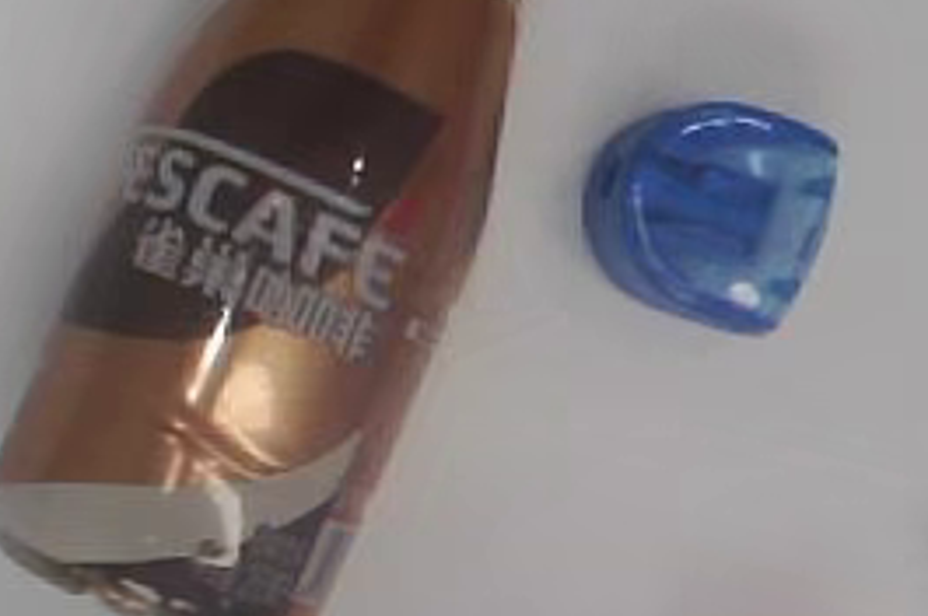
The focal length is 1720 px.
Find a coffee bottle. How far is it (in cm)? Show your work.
Pixel: (253, 316)
Edge pixels: (154, 96), (479, 236)
Apparent span = sqrt((479 - 154)^2 + (236 - 96)^2) = 354 px
Actual span: about 5.3 cm
Distance = focal length * actual span / apparent span = 1720 * 5.3 / 354 = 25.8 cm
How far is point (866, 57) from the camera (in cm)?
31.1
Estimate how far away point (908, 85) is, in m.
0.313
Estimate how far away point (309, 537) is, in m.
0.258
